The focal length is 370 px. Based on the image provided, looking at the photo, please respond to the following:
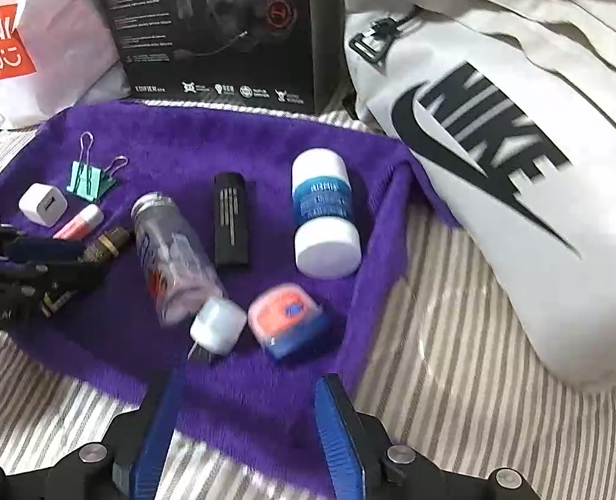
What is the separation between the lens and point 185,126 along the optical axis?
27.4cm

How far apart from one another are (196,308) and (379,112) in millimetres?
178

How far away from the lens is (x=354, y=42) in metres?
0.238

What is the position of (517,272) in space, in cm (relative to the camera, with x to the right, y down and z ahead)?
(11.2, 0.9, 17.6)

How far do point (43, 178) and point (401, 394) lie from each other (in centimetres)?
33.2

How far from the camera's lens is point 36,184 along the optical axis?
0.778 ft

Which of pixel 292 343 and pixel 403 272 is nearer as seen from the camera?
pixel 292 343

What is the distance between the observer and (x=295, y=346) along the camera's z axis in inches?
6.54

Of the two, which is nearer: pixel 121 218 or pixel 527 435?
pixel 527 435

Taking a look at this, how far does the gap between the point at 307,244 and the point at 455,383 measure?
10.6 centimetres

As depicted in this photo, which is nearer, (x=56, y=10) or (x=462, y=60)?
(x=462, y=60)

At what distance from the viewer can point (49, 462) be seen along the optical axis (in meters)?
0.141

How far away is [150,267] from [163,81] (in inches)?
9.51

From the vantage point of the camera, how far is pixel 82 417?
6.27 inches

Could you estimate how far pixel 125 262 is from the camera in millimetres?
218

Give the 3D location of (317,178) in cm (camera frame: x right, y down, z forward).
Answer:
(0.6, -4.1, 21.2)

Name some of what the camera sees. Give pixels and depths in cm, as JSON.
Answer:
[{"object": "white Miniso bag", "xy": [21, 39], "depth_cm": 23.2}, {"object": "small orange-blue case", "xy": [288, 321], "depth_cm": 17.3}]

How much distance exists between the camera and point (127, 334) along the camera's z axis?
0.615 ft
